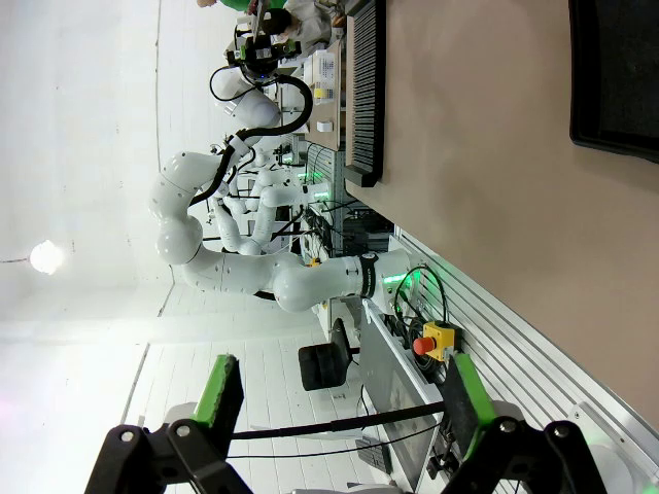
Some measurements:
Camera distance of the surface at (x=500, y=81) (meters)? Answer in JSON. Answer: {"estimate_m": 0.391}
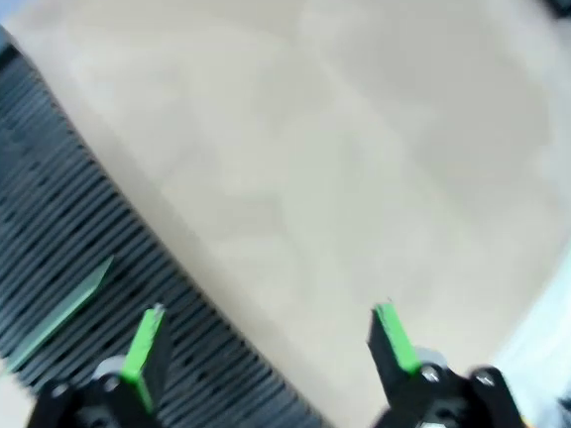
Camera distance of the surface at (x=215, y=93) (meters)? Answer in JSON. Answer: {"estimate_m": 0.277}
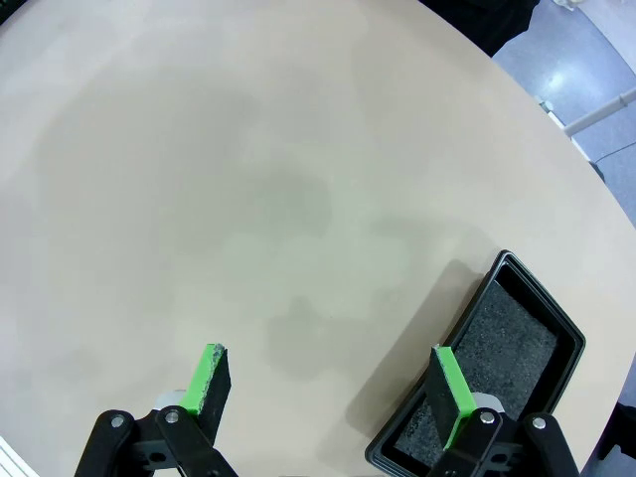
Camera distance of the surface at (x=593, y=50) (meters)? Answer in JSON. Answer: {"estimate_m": 1.486}
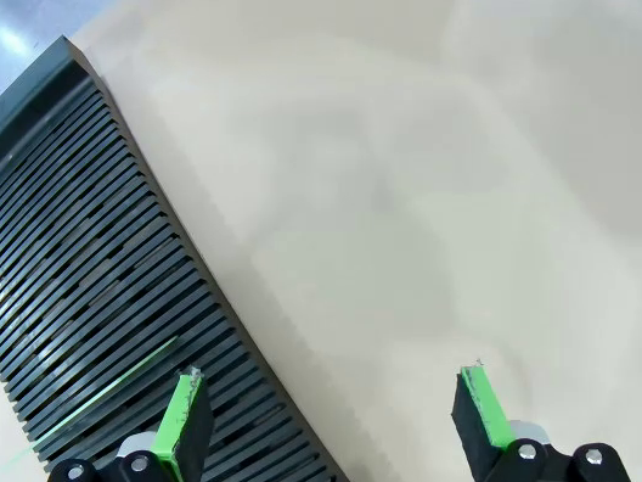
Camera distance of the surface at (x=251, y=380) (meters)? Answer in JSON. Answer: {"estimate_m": 0.227}
